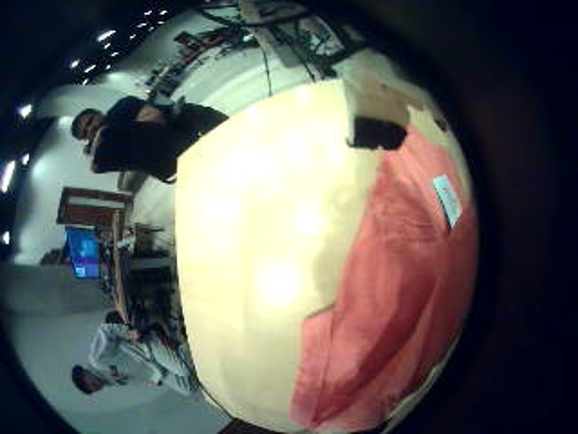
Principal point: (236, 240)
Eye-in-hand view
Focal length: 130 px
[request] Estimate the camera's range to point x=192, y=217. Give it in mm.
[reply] 269
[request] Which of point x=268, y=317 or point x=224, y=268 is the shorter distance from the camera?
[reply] point x=268, y=317
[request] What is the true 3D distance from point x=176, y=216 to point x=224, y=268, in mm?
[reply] 191
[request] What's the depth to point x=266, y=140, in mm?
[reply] 173
